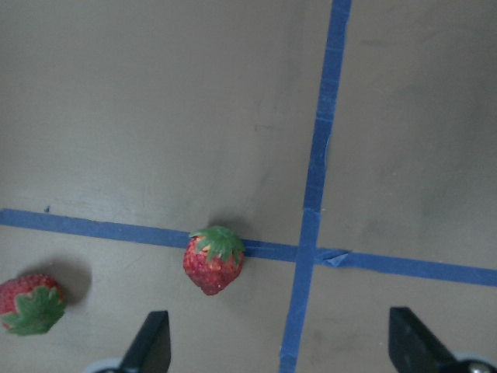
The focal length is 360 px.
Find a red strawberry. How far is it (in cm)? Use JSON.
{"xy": [213, 260], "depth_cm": 17.8}
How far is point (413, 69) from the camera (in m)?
0.191
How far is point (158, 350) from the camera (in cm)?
13.0
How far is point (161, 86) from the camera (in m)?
0.194
